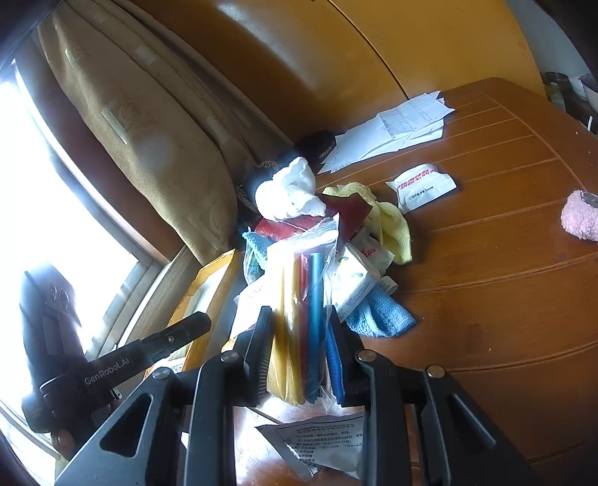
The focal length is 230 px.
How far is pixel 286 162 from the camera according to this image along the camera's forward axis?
0.57 m

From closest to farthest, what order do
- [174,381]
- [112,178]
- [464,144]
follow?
1. [174,381]
2. [464,144]
3. [112,178]

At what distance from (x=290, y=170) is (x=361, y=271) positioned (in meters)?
0.09

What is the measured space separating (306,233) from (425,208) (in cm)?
15.5

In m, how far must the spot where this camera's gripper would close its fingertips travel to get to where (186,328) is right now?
0.09

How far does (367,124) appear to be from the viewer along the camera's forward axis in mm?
502

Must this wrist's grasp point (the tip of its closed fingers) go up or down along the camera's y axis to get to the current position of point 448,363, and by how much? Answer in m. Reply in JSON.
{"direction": "down", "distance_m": 0.035}

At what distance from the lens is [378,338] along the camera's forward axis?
0.16m

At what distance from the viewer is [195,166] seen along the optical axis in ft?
1.48

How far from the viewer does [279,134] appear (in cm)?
67.0

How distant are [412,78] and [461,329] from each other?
23.24 inches

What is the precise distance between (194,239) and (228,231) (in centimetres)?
8.1

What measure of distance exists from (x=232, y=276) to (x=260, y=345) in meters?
0.27

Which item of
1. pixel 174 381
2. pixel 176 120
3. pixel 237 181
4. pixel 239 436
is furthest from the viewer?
pixel 237 181

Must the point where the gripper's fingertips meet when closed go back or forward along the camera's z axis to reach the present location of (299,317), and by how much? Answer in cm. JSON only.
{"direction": "back", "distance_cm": 2.5}

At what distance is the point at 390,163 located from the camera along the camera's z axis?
322 mm

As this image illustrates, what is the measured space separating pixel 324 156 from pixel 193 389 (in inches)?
23.10

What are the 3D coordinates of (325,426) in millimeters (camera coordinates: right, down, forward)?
(16, 107, 110)

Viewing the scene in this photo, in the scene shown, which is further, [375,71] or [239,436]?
[375,71]

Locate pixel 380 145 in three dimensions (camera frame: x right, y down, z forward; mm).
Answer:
(155, -201, 385)

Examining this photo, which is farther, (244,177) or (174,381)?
(244,177)

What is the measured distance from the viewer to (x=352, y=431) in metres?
0.11

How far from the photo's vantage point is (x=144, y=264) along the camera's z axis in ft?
1.67

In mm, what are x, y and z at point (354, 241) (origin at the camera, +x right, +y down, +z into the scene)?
(53, -10, 218)

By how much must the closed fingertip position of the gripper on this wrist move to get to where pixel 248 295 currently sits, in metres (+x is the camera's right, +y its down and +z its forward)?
(-0.063, 0.017, 0.144)

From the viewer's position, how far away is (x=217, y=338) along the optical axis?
0.27 meters

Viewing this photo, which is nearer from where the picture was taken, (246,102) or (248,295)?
(248,295)
